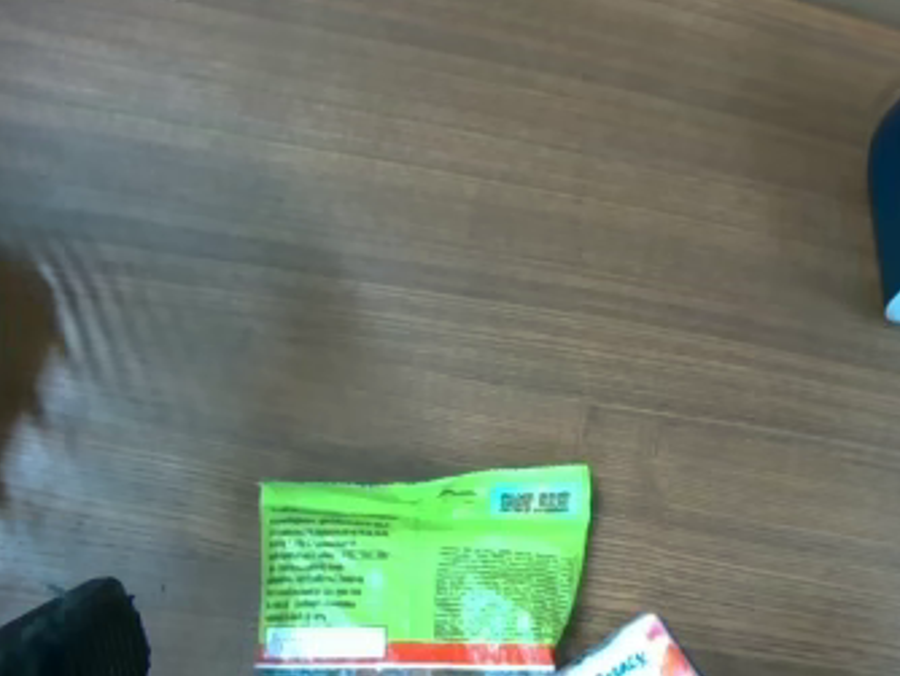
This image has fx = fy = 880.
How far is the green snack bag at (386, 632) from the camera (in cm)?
35.6
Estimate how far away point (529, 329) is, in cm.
43.7
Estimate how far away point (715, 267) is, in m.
0.469
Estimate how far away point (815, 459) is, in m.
0.443
